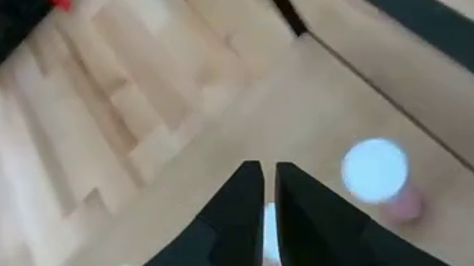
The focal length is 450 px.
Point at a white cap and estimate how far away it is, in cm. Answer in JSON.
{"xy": [376, 161], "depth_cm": 18.2}
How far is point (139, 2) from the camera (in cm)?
49.3
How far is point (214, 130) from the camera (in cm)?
31.0
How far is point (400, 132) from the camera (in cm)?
24.5
